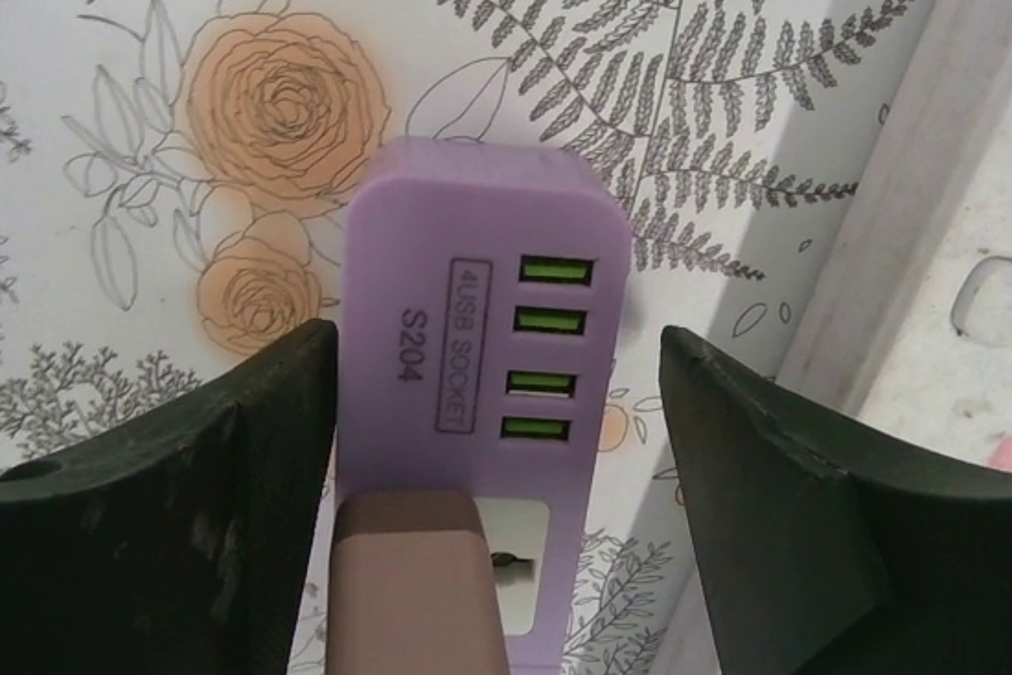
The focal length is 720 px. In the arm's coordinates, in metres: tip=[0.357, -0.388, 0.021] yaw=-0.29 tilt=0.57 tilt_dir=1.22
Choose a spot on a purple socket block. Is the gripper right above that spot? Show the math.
Purple socket block: pixel (481, 219)
Where the gripper would land: (497, 338)
Offset right in the picture ~ -0.003 m
Offset up in the picture ~ 0.031 m
Picture right, in the arm's axes = (cos(yaw), sin(yaw)) = (cos(-0.29), sin(-0.29)) = (0.958, -0.286)
Picture up, in the arm's axes = (-sin(yaw), cos(yaw)) = (0.286, 0.958)
Move = offset right * picture right + offset up * picture up = -0.003 * (0.958, -0.286) + 0.031 * (0.286, 0.958) = (0.006, 0.031) m
Goal = tip + move = (0.357, -0.388) + (0.006, 0.031) = (0.363, -0.357) m
Length of the move = sqrt(0.006**2 + 0.031**2) = 0.032 m
Lined up (within 0.02 m)? 0.032 >= 0.02, so no
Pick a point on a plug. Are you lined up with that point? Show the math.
Plug: pixel (416, 594)
Where the gripper would land: (497, 338)
Offset right in the picture ~ -0.014 m
Offset up in the picture ~ -0.023 m
Picture right, in the arm's axes = (cos(yaw), sin(yaw)) = (cos(-0.29), sin(-0.29)) = (0.958, -0.286)
Picture up, in the arm's axes = (-sin(yaw), cos(yaw)) = (0.286, 0.958)
Move = offset right * picture right + offset up * picture up = -0.014 * (0.958, -0.286) + (-0.023) * (0.286, 0.958) = (-0.020, -0.018) m
Goal = tip + move = (0.357, -0.388) + (-0.020, -0.018) = (0.337, -0.406) m
Length of the move = sqrt((-0.020)**2 + (-0.018)**2) = 0.027 m
Lined up (within 0.02 m)? 0.027 >= 0.02, so no
